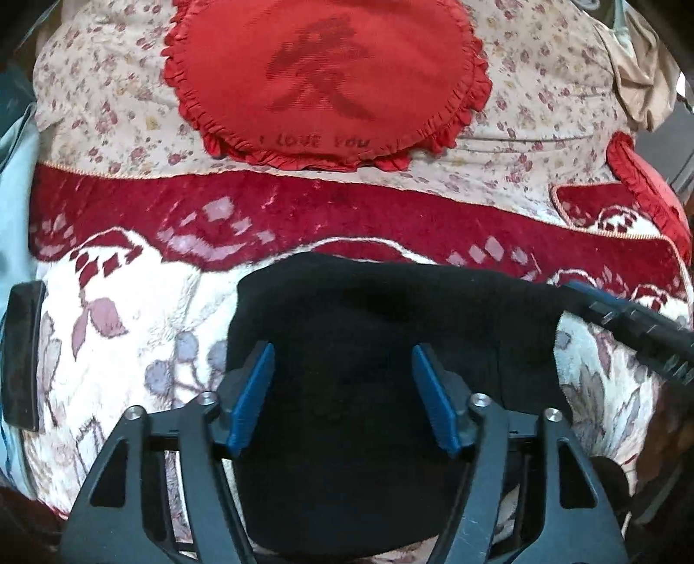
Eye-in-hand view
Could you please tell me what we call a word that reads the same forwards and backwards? A palindrome
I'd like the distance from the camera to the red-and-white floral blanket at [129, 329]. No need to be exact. The scene depth at the red-and-white floral blanket at [129, 329] is 6 in.
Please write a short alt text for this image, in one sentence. Gripper fingers reaching over black fabric on a floral-patterned bed.
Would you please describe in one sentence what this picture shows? A robotic gripper with blue-padded fingers is positioned over a folded black cloth lying on a floral blanket, with a frilly red cushion behind it.
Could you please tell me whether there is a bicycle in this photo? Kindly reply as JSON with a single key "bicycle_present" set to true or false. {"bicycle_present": false}
